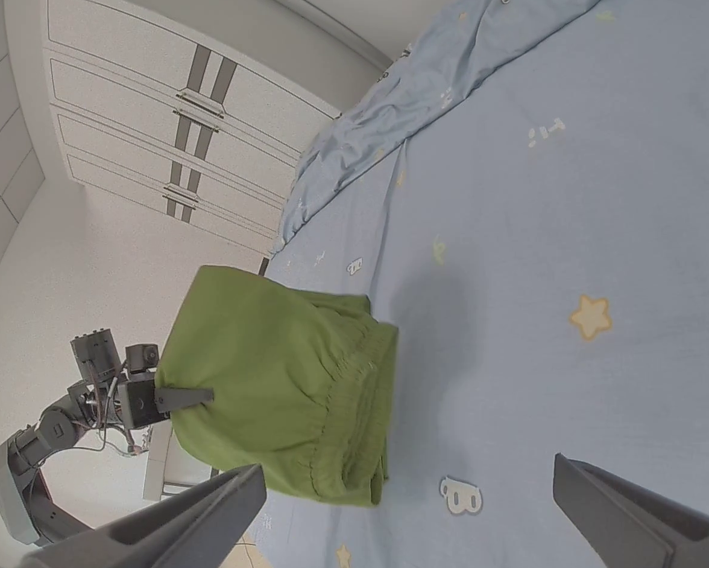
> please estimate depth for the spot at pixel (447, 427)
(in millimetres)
approx. 287 mm
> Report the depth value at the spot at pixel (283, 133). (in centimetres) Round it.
approx. 140 cm
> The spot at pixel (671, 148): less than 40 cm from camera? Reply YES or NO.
YES
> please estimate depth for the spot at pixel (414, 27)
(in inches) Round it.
approx. 49 in
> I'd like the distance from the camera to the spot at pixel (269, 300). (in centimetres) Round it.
approx. 32 cm
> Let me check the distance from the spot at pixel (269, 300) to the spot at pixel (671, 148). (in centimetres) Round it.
approx. 41 cm
